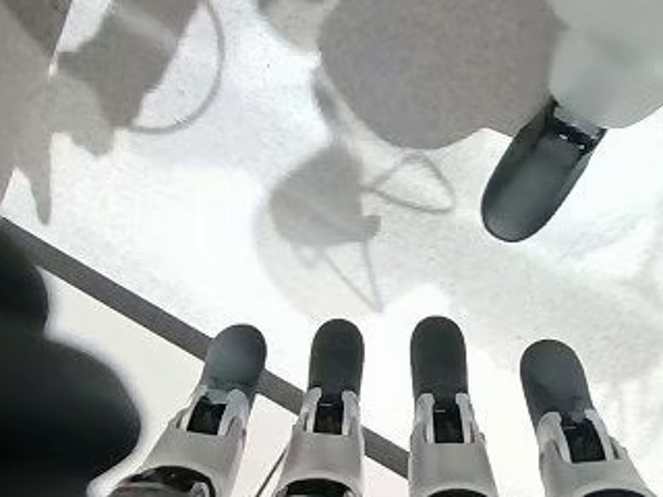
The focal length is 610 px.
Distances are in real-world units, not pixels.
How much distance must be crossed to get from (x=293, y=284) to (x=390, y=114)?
0.18 meters

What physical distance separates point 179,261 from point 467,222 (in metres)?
0.28

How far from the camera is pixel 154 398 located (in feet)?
1.50

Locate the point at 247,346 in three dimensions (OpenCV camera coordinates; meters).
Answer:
(-0.019, 0.022, 0.137)

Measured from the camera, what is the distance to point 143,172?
62.6cm

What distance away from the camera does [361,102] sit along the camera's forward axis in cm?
58.4

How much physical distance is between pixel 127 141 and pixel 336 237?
22.4 cm

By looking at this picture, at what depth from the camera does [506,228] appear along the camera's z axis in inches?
21.90

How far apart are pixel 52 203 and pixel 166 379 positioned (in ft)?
0.86

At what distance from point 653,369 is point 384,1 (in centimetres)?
40.8

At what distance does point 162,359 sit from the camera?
507 millimetres

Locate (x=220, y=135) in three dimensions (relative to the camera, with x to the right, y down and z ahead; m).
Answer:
(-0.105, -0.104, 0.609)

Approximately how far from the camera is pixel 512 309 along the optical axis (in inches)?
22.73

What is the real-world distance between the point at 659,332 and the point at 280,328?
0.35 meters

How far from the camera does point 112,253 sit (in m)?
0.64

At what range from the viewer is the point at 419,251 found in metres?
0.59

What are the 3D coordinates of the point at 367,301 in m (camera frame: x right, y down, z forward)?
(0.035, 0.052, 0.602)

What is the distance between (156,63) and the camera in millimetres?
614
